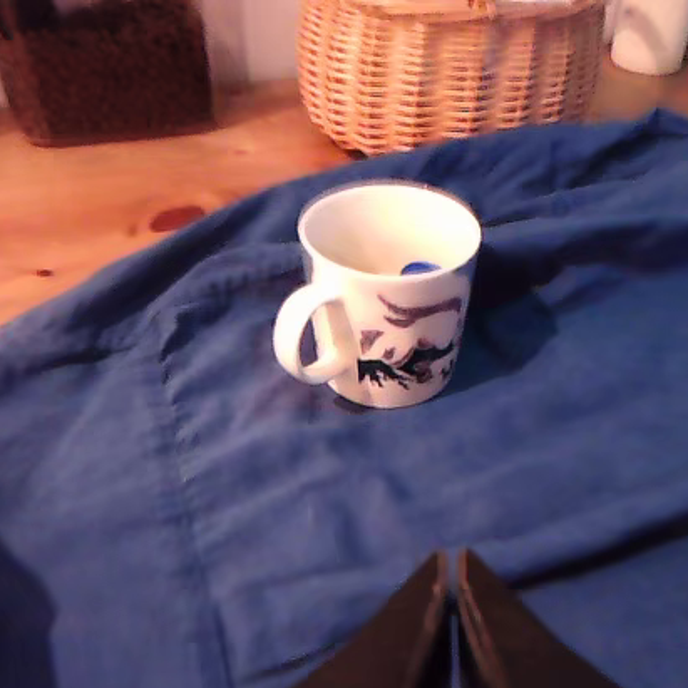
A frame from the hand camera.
[INFO] the white ceramic coffee cup width, estimated: 74 millimeters
[INFO] the white ceramic coffee cup longest dimension: 111 millimeters
